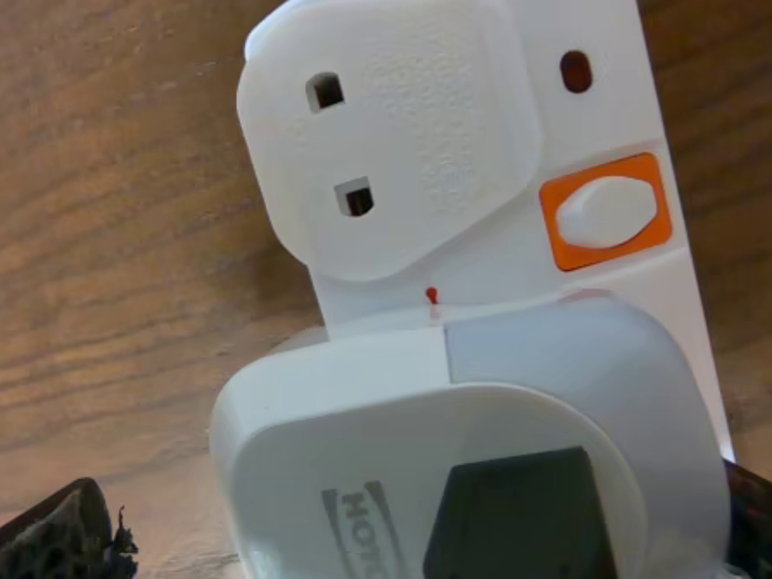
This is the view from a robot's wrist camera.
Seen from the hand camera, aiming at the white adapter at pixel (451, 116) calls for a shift up.
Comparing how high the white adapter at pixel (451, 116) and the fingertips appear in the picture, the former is higher.
